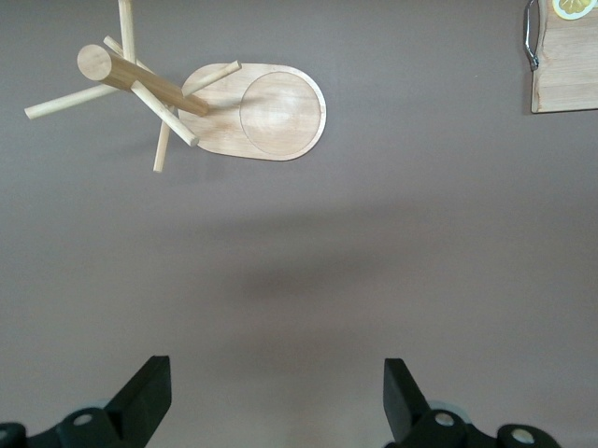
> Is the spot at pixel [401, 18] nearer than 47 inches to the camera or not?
yes
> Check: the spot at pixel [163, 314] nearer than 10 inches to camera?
no
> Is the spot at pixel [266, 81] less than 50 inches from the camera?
yes
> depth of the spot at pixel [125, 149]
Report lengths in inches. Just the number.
21.9
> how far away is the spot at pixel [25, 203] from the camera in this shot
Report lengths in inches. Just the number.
22.5
